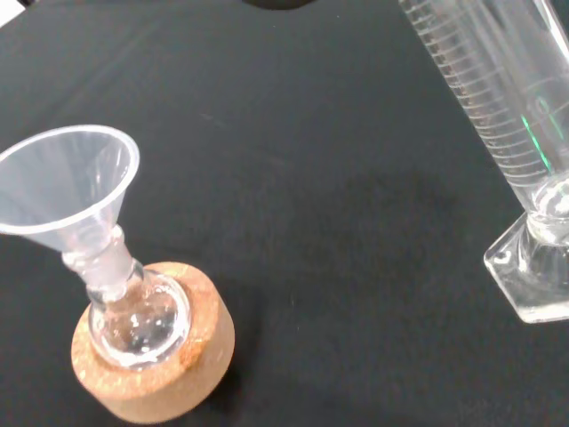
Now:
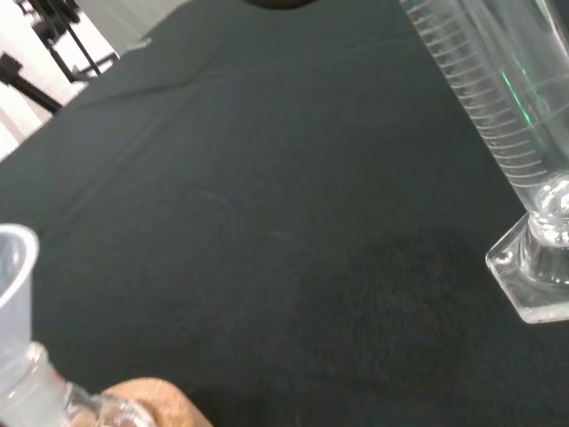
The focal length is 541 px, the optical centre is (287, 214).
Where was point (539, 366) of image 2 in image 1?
[482, 282]
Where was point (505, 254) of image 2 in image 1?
moved
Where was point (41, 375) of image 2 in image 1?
[117, 249]
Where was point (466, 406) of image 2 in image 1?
[425, 305]
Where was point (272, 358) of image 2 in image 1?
[270, 258]
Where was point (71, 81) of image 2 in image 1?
out of view
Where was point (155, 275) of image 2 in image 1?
[157, 177]
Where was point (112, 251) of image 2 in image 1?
hidden
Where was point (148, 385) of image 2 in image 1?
[176, 267]
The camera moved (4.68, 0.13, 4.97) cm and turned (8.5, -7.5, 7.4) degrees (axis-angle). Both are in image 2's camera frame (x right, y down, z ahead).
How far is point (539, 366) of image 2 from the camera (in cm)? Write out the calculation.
In image 1: (482, 282)
Lens distortion: small
With the camera's turn undone = (482, 282) rotated by (-8.5, 7.5, -7.4) degrees = (587, 339)
Disparity in x = 587 - 539 = 48 px
Pixels from centre = 587 - 287 = 300 px
Depth = (focal length · move right - pixels from centre · move ahead) / disparity = (541 · 4.68 - 300 · 4.97) / 48 = (2531.88 - 1491) / 48 = 1040.88 / 48 = 21.7 cm
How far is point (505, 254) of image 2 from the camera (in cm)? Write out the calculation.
In image 1: it moved, so can't triangulate
Depth ≈ 25.2 cm
